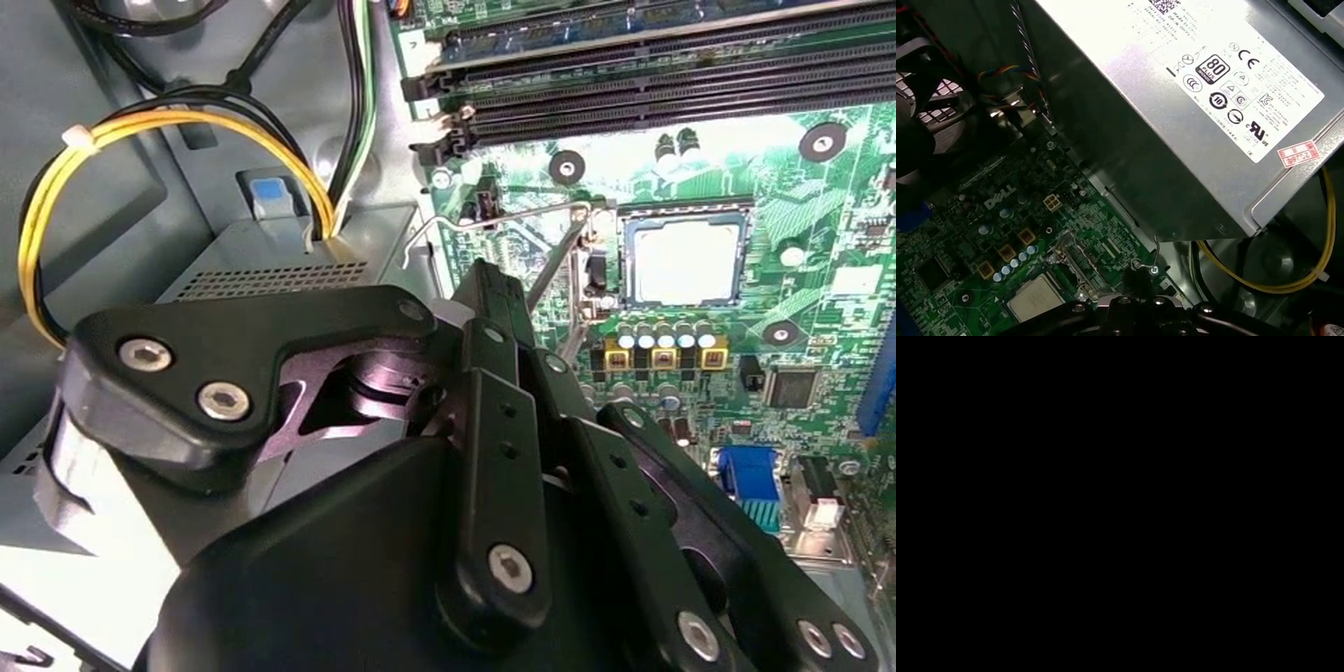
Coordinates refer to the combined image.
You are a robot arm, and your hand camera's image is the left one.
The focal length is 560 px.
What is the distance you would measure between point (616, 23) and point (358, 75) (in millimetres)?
81

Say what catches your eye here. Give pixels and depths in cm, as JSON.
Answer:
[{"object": "cpu", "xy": [685, 261], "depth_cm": 19.2}, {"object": "motherboard", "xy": [784, 280], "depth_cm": 19.6}]

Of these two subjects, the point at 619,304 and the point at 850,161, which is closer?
the point at 850,161

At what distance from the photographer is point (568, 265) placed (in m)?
0.210

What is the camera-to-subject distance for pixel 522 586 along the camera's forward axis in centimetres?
6.3

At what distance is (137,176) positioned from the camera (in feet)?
0.680

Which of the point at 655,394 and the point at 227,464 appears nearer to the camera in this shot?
the point at 227,464

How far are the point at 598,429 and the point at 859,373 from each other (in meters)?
0.174

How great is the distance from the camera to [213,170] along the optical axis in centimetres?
22.6

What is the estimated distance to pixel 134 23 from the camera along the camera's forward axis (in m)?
0.190

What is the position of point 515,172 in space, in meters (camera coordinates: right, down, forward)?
(0.023, -0.056, 0.191)

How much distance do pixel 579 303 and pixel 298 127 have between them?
0.415 ft

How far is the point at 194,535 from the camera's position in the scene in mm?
69

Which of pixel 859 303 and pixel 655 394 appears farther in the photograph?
pixel 655 394

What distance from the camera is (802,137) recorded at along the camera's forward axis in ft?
0.539

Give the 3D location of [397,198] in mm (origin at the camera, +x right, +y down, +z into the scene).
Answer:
(-20, -52, 217)

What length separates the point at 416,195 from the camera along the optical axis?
0.707 feet

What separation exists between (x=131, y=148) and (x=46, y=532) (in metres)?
0.143
